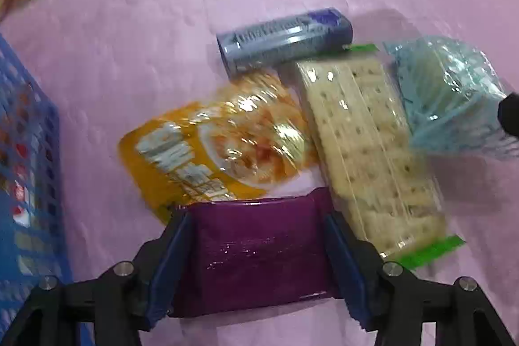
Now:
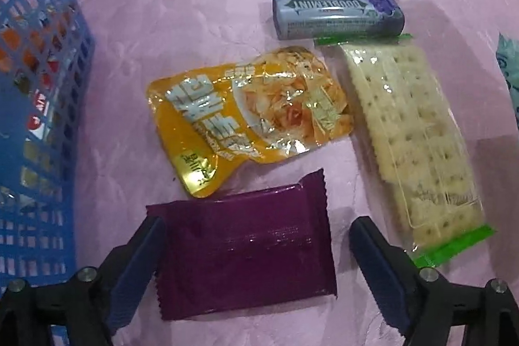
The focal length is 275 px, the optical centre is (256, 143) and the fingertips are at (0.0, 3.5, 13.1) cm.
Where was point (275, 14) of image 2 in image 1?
[222, 54]
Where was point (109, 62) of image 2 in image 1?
[75, 132]
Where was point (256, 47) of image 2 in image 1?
[209, 92]
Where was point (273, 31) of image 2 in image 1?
[223, 72]
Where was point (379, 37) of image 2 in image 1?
[331, 52]
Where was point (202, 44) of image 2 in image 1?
[158, 99]
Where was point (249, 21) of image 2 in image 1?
[199, 66]
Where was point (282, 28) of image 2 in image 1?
[230, 67]
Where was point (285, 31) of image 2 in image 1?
[234, 69]
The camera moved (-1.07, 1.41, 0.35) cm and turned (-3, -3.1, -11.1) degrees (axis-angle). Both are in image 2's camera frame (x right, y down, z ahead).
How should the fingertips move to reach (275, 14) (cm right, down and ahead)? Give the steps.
Match in image 1: (222, 54)
Lens distortion: too large to triangulate
Depth by eye ~ 13.7 cm
Right of the camera ~ 1.0 cm
Down from the camera ~ -7.0 cm
From the fingertips = (right, down, depth) - fingertips = (1.0, -7.0, 13.7) - (0.0, 3.5, 13.1) = (1.0, -10.5, 0.6) cm
Would the fingertips close on that exact spot? no
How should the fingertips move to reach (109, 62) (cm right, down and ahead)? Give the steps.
Match in image 1: (75, 132)
Lens distortion: too large to triangulate
Depth by eye ~ 14.2 cm
Right of the camera ~ -8.8 cm
Down from the camera ~ -4.9 cm
From the fingertips = (right, down, depth) - fingertips = (-8.8, -4.9, 14.2) - (0.0, 3.5, 13.1) = (-8.8, -8.4, 1.1) cm
Would the fingertips close on that exact spot? no
